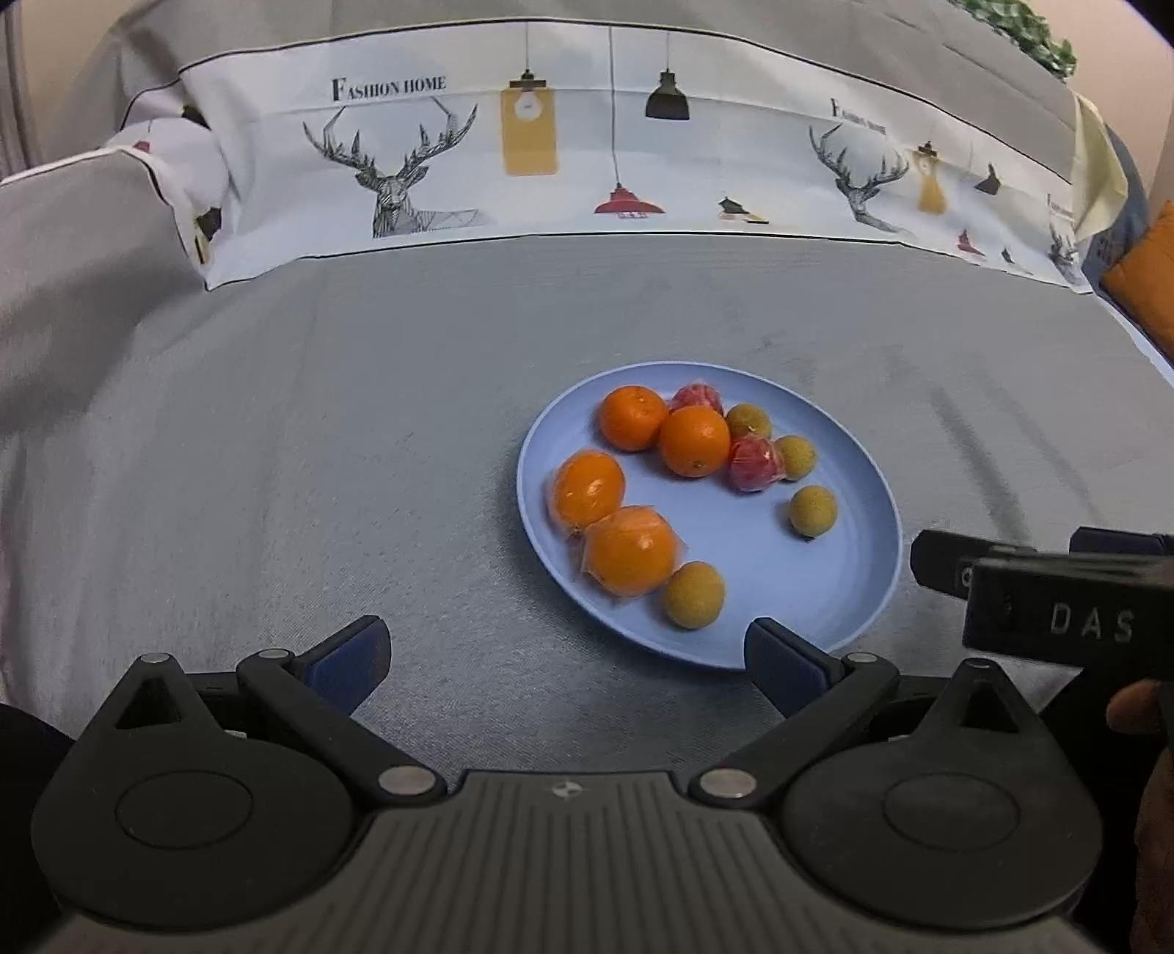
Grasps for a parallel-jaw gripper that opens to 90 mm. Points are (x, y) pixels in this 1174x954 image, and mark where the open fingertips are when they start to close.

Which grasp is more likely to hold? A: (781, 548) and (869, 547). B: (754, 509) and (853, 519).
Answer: B

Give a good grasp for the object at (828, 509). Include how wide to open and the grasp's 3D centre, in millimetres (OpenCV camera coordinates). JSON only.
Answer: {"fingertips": [[760, 523], [848, 514]], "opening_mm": 57, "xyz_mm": [125, 15, 271]}

